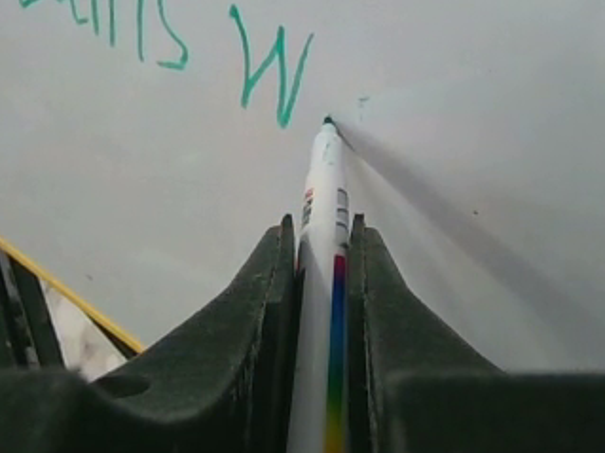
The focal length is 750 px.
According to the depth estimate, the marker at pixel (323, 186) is 0.16m from the camera.
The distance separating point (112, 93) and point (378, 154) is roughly 0.12m.
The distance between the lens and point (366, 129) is 0.19m.
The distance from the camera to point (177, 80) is 0.24m.
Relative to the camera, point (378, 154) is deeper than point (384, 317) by 0.10m.
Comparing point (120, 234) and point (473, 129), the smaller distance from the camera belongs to point (473, 129).
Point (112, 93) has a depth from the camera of 0.27m.
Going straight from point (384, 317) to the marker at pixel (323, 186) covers 0.07m.
